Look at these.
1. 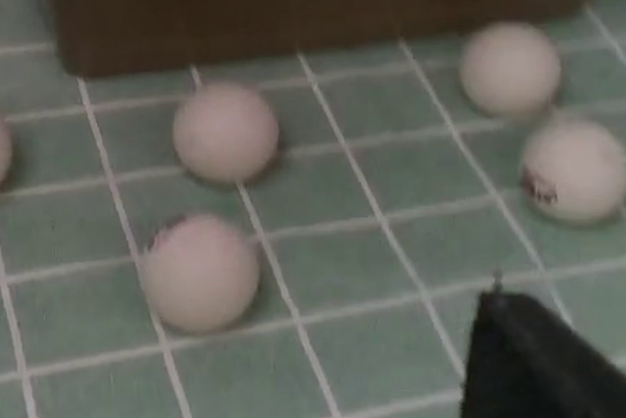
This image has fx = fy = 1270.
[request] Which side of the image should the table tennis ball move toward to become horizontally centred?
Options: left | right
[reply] right
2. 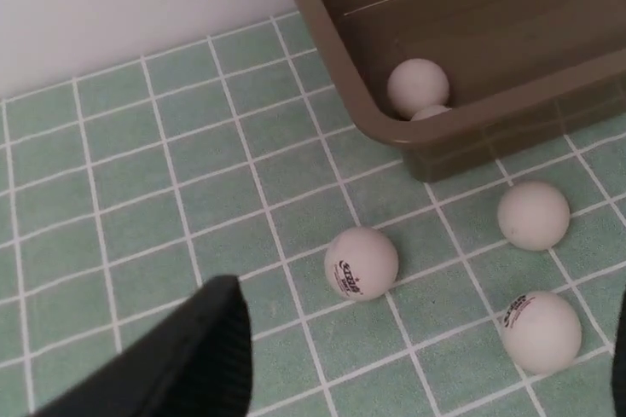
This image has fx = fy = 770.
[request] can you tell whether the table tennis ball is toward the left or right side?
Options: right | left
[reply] right
